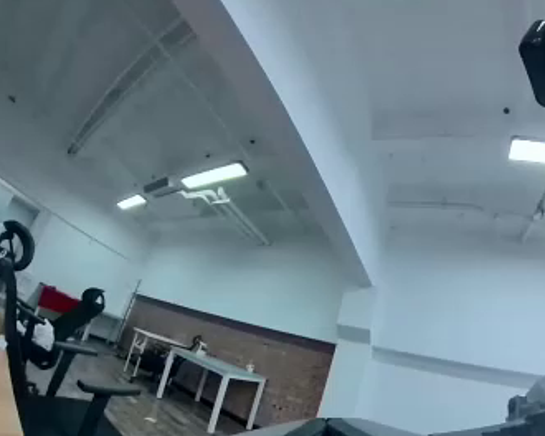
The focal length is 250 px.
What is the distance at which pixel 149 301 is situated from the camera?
17.368 feet

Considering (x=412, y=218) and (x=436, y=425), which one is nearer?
(x=436, y=425)

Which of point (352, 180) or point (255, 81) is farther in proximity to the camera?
point (352, 180)

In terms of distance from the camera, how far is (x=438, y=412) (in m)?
1.648

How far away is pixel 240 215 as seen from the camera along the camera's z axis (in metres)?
3.791

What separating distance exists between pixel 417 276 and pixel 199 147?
11.400ft

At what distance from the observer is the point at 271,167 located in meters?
3.483

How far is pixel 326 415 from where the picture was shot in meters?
2.099

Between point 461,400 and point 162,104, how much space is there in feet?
16.405

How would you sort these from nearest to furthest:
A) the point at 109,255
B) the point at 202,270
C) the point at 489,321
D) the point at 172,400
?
1. the point at 489,321
2. the point at 172,400
3. the point at 202,270
4. the point at 109,255

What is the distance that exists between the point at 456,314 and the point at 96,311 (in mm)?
3498

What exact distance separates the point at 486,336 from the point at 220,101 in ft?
12.986

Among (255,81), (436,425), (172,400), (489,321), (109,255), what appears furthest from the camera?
(109,255)

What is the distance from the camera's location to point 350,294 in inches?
106.76

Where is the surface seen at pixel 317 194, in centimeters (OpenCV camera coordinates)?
(30.7, -17.1, 175.8)

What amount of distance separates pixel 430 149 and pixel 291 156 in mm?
1555

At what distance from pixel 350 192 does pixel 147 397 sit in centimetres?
342.2

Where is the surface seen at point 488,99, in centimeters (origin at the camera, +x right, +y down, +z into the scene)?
(175.7, -117.8, 173.3)

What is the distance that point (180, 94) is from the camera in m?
3.144

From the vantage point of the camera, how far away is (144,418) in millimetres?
1934

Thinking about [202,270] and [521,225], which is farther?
[202,270]

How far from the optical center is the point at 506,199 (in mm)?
2211

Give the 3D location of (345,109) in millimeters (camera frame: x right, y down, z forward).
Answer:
(542, -873, 1962)
